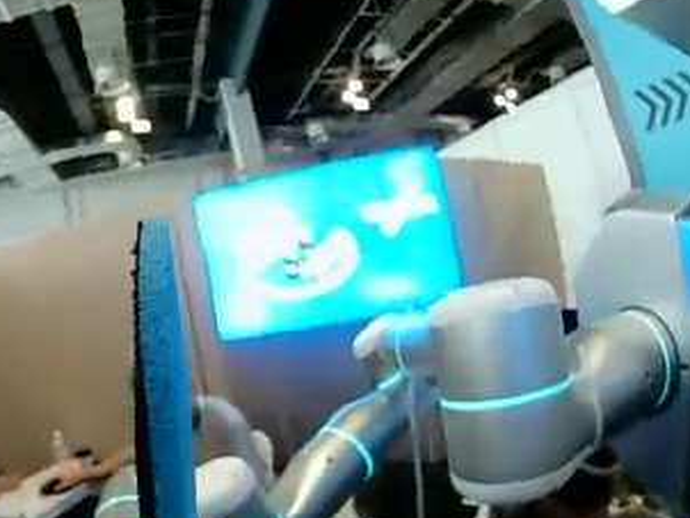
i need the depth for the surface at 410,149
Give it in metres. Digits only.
1.910

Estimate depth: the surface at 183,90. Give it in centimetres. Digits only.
624.9

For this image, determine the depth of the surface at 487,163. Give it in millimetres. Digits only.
2693

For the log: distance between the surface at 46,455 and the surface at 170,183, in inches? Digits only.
220.7

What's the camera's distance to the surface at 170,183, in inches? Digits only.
276.3

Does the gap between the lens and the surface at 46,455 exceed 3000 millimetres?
No.

